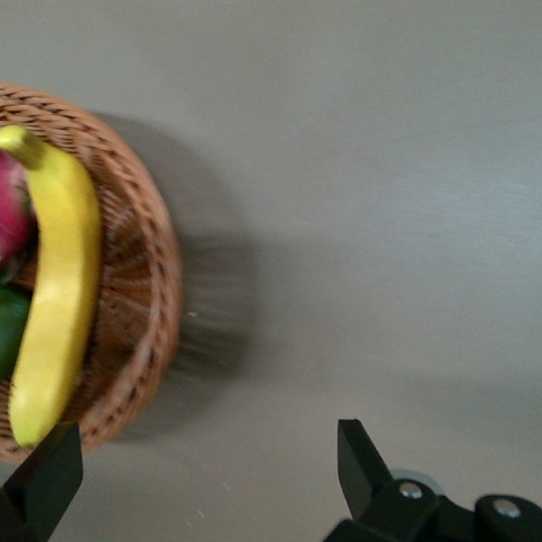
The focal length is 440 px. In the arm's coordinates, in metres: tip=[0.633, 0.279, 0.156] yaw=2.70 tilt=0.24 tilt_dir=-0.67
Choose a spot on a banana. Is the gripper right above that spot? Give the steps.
Banana: at (63, 198)
Going straight down, the gripper lands at: (271, 342)
Error right in the image ~ -0.118 m
Error up in the image ~ 0.100 m
Image right, in the arm's axes = (cos(yaw), sin(yaw)) = (cos(2.70), sin(2.70)) = (-0.904, 0.427)
Image up, in the arm's axes = (-sin(yaw), cos(yaw)) = (-0.427, -0.904)
Move = error right * image right + error up * image up = -0.118 * (-0.904, 0.427) + 0.100 * (-0.427, -0.904) = (0.064, -0.141) m
Target = tip + move = (0.633, 0.279) + (0.064, -0.141) = (0.697, 0.138) m
Distance to move = sqrt(0.064**2 + (-0.141)**2) = 0.155 m
Lined up (within 0.02 m)? 0.155 >= 0.02, so no
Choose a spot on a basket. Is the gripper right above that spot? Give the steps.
Basket: at (147, 333)
Going straight down, the gripper lands at: (271, 342)
Error right in the image ~ -0.064 m
Error up in the image ~ 0.018 m
Image right, in the arm's axes = (cos(yaw), sin(yaw)) = (cos(2.70), sin(2.70)) = (-0.904, 0.427)
Image up, in the arm's axes = (-sin(yaw), cos(yaw)) = (-0.427, -0.904)
Move = error right * image right + error up * image up = -0.064 * (-0.904, 0.427) + 0.018 * (-0.427, -0.904) = (0.050, -0.044) m
Target = tip + move = (0.633, 0.279) + (0.050, -0.044) = (0.683, 0.235) m
Distance to move = sqrt(0.050**2 + (-0.044)**2) = 0.067 m
Lined up (within 0.02 m)? 0.067 >= 0.02, so no
